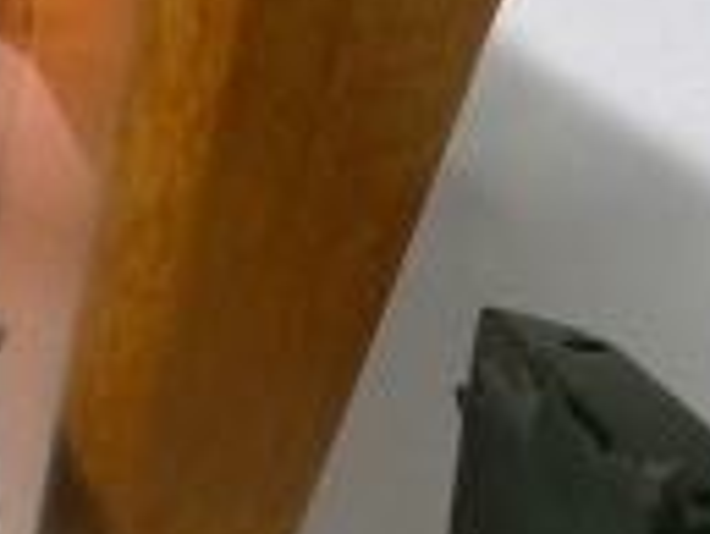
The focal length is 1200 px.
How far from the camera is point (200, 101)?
66 mm

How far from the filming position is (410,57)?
0.070 metres

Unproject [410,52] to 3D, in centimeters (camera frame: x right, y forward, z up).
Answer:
(0.3, 7.0, 1.2)

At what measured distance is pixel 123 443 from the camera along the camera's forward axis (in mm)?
77

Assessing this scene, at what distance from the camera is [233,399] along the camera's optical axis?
0.078 meters

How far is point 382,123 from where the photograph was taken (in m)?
0.071

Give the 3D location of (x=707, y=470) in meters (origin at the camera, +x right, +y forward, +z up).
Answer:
(0.021, 0.080, -0.013)

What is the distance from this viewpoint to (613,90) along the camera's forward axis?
0.246 metres

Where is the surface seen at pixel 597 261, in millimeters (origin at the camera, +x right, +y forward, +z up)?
(39, 214, 1)

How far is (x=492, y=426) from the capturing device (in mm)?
101

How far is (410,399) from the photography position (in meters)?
0.197

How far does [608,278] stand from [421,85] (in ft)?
0.475

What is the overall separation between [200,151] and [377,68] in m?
0.011

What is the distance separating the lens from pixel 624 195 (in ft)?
0.737
